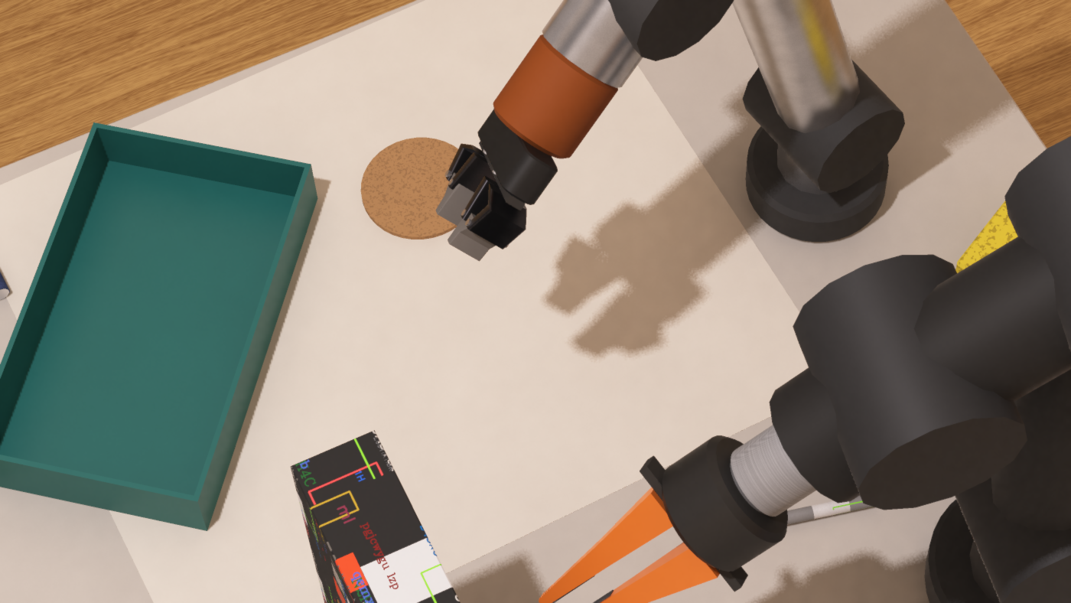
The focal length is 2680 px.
Between the spot at 563,374 and the tray @ 150,324, what's the distance? (Unit: m) Answer: 0.30 m
How far do you reckon the spot at 1056,567 is from the coaster @ 408,187? (Unit: m) Answer: 0.59 m
Give me the range from the camera to the spot at 957,556. (Unit: m) Answer: 1.80 m
Now find how far the spot at 166,224 is from the spot at 165,246. (Unit: m) Answer: 0.02 m
How far off is the coaster @ 408,187 from whoever took this picture? (Unit: m) Answer: 1.99 m
How far does the spot at 166,224 lie from the point of view of this shot? (Unit: m) Answer: 1.98 m
